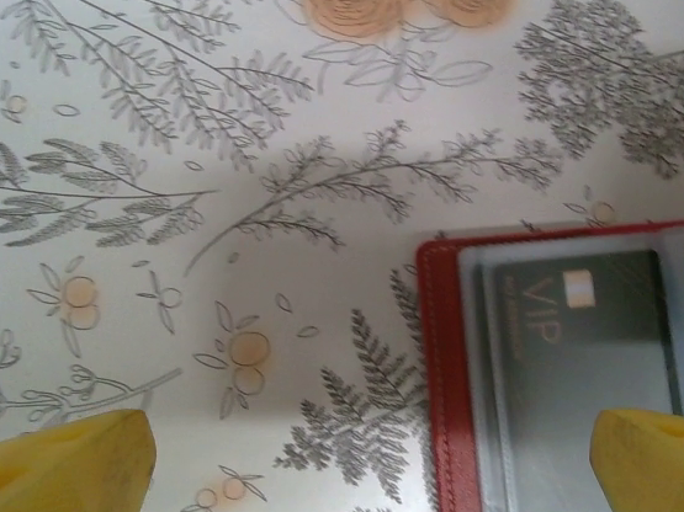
Is the dark credit card at (587,326) left or right of the gripper, and by how much?
Right by 61 millimetres.
how much further forward from the jaw tips to the dark credit card at (587,326)
53 millimetres.
